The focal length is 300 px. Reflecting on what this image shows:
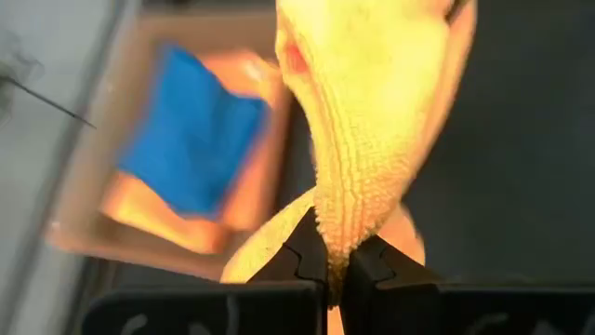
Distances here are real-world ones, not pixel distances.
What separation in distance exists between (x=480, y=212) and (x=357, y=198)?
0.23m

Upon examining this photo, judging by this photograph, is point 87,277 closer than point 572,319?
No

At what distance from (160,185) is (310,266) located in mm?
243

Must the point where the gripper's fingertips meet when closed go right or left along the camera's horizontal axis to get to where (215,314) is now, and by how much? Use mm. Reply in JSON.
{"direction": "left", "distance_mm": 20}

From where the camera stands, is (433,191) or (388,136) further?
(433,191)

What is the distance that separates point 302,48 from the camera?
0.09 m

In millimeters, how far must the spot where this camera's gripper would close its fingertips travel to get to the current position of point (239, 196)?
179

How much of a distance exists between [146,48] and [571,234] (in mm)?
455

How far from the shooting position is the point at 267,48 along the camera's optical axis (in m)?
0.32

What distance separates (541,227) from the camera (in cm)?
24.9

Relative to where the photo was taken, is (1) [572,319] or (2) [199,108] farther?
(2) [199,108]

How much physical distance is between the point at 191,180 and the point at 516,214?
285mm

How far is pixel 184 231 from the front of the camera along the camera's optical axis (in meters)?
0.27

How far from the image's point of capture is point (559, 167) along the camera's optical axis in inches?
10.25

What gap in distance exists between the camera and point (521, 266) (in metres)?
0.24

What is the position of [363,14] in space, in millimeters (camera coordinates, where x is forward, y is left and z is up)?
(96, -20, 50)

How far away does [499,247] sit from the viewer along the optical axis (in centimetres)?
25.0

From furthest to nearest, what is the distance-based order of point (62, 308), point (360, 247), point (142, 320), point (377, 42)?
1. point (62, 308)
2. point (377, 42)
3. point (360, 247)
4. point (142, 320)

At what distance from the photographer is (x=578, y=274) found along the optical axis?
235 mm

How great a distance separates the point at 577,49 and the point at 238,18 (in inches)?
13.12

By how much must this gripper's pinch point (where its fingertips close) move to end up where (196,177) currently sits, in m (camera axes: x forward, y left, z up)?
(0.165, 0.104, 0.013)

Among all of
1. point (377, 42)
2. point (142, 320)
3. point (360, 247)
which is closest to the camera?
point (142, 320)

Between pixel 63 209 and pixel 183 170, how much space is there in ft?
0.40

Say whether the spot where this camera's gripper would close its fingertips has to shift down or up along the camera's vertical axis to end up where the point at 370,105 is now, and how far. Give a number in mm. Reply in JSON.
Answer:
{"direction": "up", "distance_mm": 38}

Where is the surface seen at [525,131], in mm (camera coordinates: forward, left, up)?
(274, -208, 36)

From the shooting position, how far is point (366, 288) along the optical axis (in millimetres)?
63

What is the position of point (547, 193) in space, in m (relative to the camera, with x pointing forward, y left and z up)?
(0.256, -0.213, -0.019)
